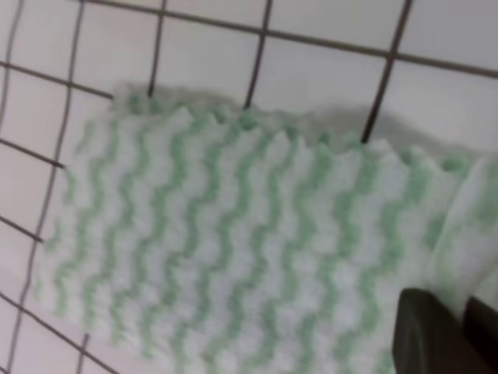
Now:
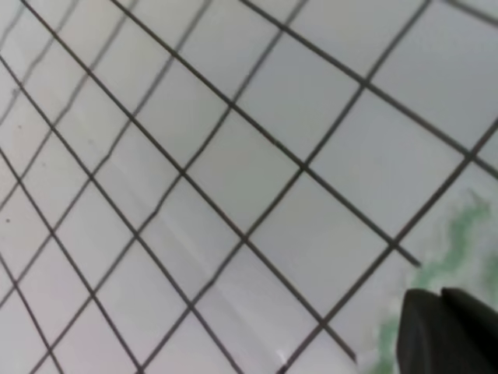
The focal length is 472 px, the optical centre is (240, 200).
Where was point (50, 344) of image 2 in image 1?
out of view
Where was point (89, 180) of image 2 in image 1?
out of view
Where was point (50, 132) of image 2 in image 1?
out of view
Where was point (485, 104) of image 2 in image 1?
[59, 44]
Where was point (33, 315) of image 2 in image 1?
out of view
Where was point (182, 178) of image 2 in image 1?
out of view
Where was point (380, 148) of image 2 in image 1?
[21, 104]
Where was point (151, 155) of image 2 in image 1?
out of view
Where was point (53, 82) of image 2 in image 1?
out of view
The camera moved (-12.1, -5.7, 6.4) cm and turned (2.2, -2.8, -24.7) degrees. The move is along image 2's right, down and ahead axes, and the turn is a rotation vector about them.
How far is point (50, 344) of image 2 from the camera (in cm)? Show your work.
Same point in image 1: out of view, so can't triangulate
Depth by eye ≈ 23.8 cm
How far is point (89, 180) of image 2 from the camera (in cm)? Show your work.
Same point in image 1: out of view, so can't triangulate
Depth by eye ≈ 24.8 cm
